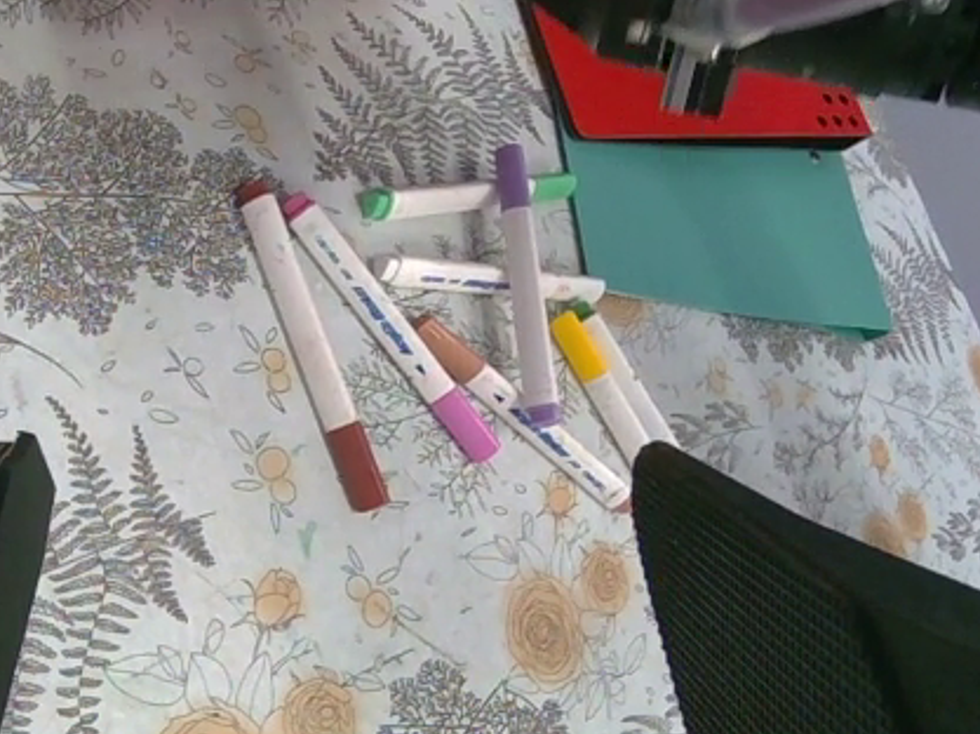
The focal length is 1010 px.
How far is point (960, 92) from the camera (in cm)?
26.3
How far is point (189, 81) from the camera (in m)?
0.373
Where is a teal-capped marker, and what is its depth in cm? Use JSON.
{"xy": [388, 205], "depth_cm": 39.5}
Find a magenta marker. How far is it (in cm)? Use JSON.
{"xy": [318, 236], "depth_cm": 37.0}
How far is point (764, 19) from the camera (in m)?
0.205
